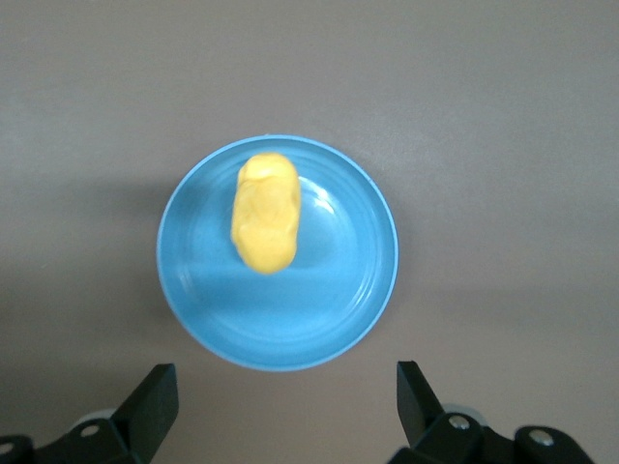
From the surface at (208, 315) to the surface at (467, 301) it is 232 mm.
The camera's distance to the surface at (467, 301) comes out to 338 mm.
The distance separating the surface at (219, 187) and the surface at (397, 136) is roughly 156 mm.
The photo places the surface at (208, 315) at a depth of 326 mm.
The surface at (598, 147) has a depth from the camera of 320 mm.
